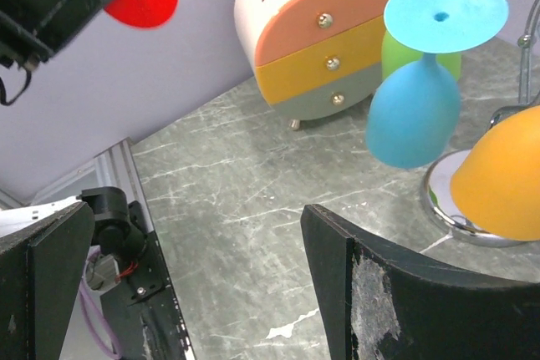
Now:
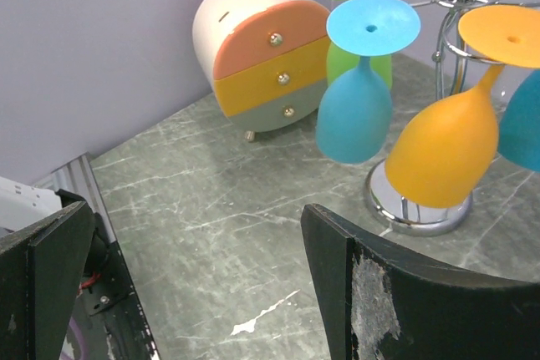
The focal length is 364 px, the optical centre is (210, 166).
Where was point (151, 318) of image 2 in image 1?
[186, 313]
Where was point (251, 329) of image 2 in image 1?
[288, 334]
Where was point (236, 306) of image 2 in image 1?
[273, 309]
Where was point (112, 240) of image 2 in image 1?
[150, 229]
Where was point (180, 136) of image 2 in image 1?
[221, 122]
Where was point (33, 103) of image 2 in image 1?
[73, 89]
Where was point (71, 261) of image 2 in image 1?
on the gripper
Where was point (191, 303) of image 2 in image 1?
[226, 301]
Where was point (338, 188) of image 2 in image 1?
[390, 185]
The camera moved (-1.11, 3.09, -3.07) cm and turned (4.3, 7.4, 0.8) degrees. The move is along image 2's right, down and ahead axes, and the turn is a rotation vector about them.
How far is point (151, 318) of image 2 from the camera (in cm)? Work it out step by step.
Same point in image 1: (186, 313)
Lens distortion: small
With the camera's turn undone = (186, 313) rotated by (-4.3, -7.4, -0.8) degrees = (139, 349)
Parallax in y = 349 − 318 = 31 px
Pixels from centre = 349 − 166 = 183 px
Depth = (focal length × move down − pixels from centre × move ahead) ÷ parallax = (364 × 3.09 − 183 × (-3.07)) ÷ 31 = (1124.76 − (-561.81)) ÷ 31 = 1686.57 ÷ 31 = 54.4 cm
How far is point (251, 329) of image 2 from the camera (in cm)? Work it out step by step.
Same point in image 1: (288, 334)
Lens distortion: small
With the camera's turn undone = (288, 334) rotated by (-4.3, -7.4, -0.8) degrees = (244, 364)
Parallax in y = 364 − 329 = 35 px
Pixels from centre = 364 − 166 = 198 px
Depth = (focal length × move down − pixels from centre × move ahead) ÷ parallax = (364 × 3.09 − 198 × (-3.07)) ÷ 35 = (1124.76 − (-607.86)) ÷ 35 = 1732.62 ÷ 35 = 49.5 cm
